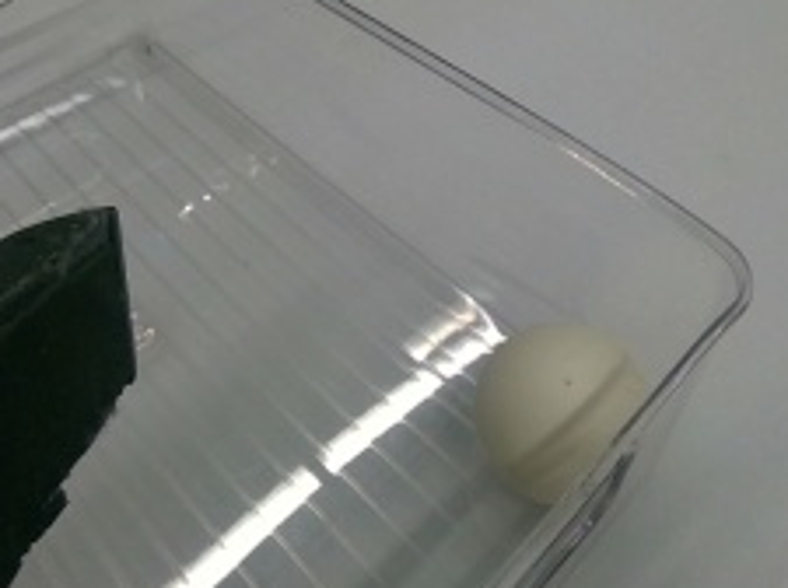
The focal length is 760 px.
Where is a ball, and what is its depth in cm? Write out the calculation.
Location: (558, 411)
Edges: (491, 462), (615, 338)
Size in pixels = sqrt((615 - 491)^2 + (462 - 338)^2) = 175 px
Actual size ≈ 3.8 cm
Distance = focal length * actual size / size in pixels = 760 * 3.8 / 175 = 16.5 cm
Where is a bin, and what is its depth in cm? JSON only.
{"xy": [394, 64], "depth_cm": 19.4}
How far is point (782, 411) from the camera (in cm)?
20.7
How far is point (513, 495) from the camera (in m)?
0.19
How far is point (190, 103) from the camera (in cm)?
29.1
